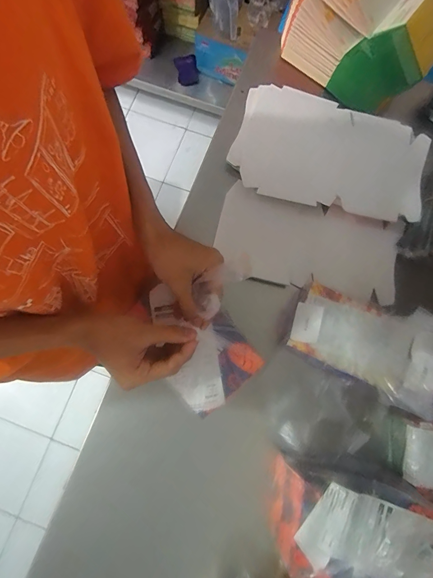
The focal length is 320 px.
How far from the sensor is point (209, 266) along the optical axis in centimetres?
37.0

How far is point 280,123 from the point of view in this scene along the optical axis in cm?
60.6

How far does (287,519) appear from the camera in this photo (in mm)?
433

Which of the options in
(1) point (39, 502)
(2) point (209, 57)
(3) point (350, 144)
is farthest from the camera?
(2) point (209, 57)

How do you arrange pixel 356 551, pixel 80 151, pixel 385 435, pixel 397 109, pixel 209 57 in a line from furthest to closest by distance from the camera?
pixel 209 57 → pixel 397 109 → pixel 385 435 → pixel 356 551 → pixel 80 151

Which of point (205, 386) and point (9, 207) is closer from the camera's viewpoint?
point (9, 207)

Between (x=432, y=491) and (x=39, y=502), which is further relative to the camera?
(x=39, y=502)

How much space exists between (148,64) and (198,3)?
0.37 meters

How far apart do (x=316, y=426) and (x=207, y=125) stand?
5.042ft

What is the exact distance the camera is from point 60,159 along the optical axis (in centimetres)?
24.9

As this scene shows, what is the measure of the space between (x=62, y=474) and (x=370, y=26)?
157.9 cm

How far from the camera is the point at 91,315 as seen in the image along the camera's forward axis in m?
0.35

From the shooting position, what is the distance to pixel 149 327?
35.7 centimetres

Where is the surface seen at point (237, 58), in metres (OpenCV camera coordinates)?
(0.086, -0.966, 1.343)

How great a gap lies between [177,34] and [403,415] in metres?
1.73

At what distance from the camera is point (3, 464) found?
127.5 centimetres

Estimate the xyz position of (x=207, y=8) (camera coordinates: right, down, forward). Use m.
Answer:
(-0.035, -1.127, 1.290)

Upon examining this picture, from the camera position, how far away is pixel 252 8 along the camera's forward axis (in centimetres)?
113.0

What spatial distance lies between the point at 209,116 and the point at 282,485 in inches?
63.42

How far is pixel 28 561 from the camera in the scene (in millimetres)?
1168

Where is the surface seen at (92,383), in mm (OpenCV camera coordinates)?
(-522, 395, 1347)

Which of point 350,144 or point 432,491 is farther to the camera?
point 350,144

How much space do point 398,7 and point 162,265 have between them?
56.7 centimetres
